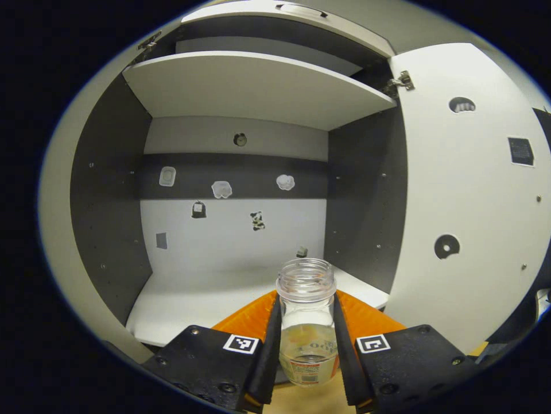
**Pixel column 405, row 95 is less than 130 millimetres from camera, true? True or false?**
False.

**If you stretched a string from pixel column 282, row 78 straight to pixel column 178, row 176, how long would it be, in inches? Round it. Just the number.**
12

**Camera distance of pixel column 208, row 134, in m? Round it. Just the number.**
0.38

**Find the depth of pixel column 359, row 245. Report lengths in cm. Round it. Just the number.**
36

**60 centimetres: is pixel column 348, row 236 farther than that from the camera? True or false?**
False.

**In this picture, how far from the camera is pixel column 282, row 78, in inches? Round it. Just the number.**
9

